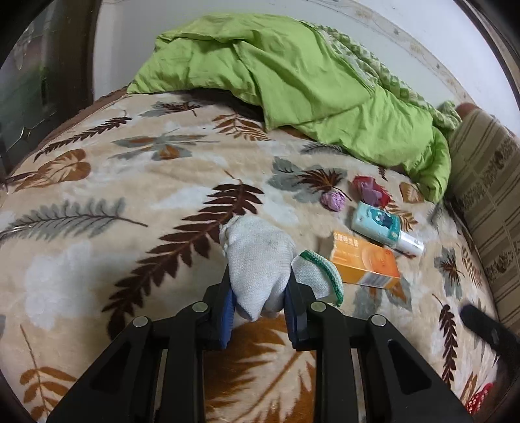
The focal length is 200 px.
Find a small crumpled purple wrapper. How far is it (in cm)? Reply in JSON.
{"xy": [332, 201], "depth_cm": 26.9}
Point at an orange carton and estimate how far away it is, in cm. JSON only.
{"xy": [366, 265], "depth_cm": 19.1}
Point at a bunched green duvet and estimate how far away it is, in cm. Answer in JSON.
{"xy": [292, 88], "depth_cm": 37.5}
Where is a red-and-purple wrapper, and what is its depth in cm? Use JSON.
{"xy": [370, 192], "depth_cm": 29.3}
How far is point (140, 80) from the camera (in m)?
0.404
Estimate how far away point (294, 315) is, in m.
0.075
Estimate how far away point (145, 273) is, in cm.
14.6
